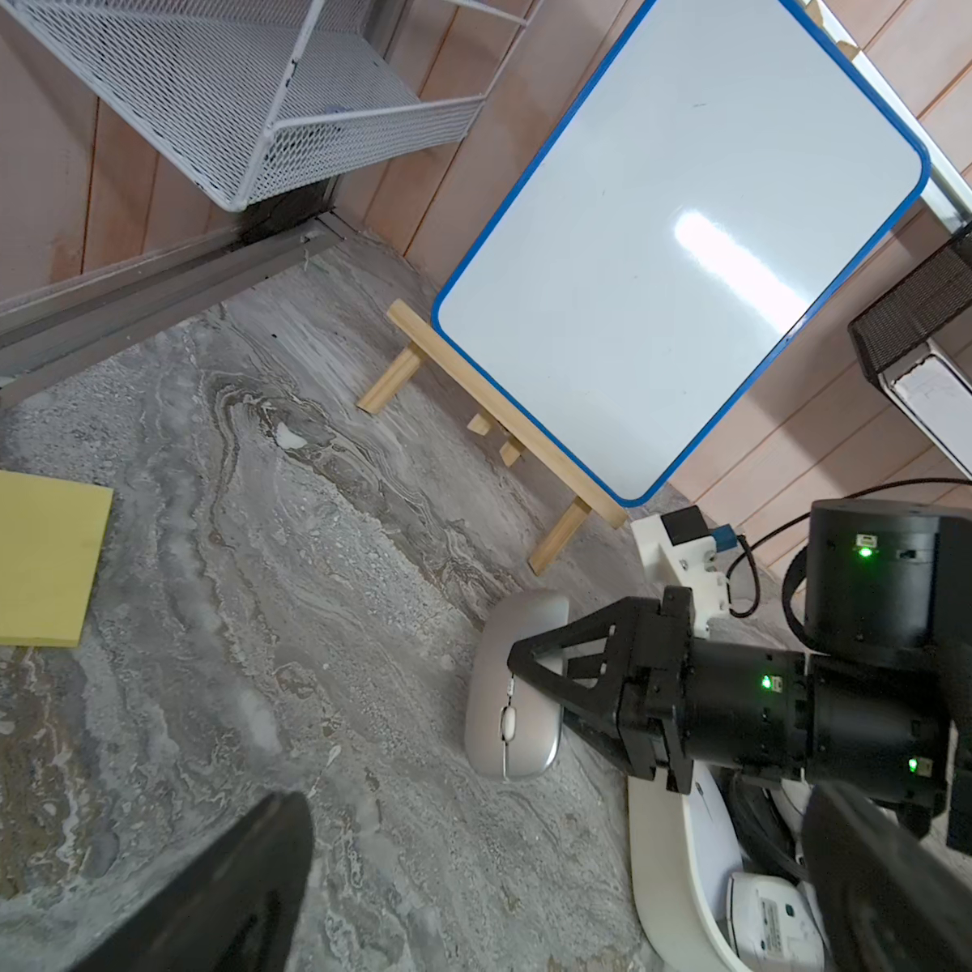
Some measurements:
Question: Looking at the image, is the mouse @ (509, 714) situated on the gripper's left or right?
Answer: Left.

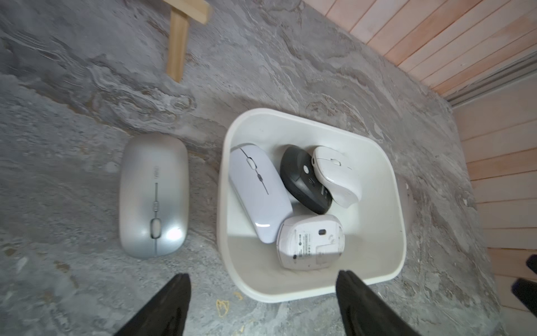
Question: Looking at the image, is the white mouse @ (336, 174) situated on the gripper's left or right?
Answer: Right.

